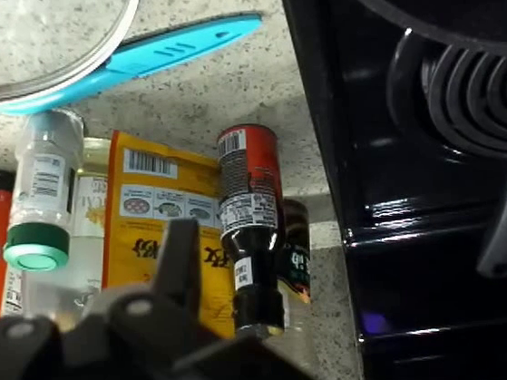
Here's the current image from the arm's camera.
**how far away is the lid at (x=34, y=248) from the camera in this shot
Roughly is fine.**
421 millimeters

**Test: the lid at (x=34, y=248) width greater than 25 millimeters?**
yes

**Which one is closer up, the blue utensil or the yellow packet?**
the blue utensil

